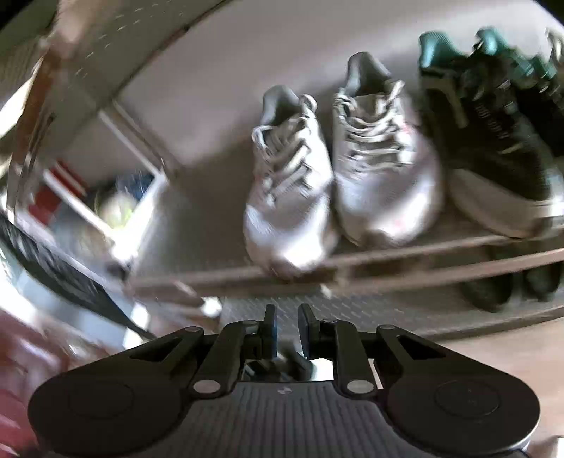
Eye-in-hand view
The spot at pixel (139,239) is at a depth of 46.1 centimeters.
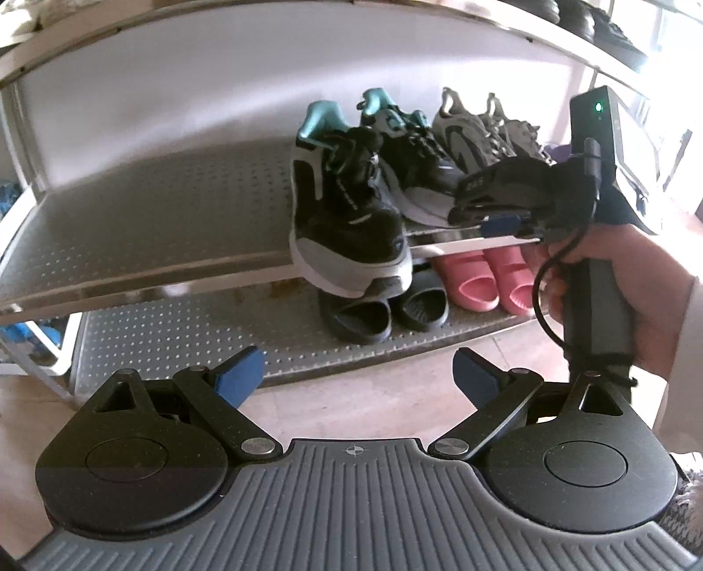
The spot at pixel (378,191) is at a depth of 31.7 centimeters.
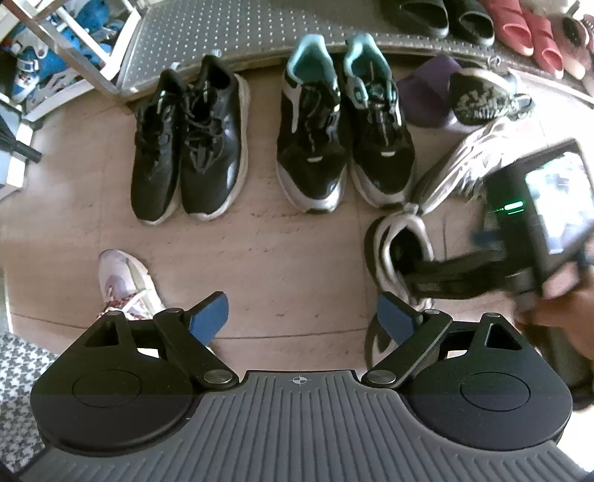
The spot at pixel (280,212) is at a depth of 39.8 centimeters.
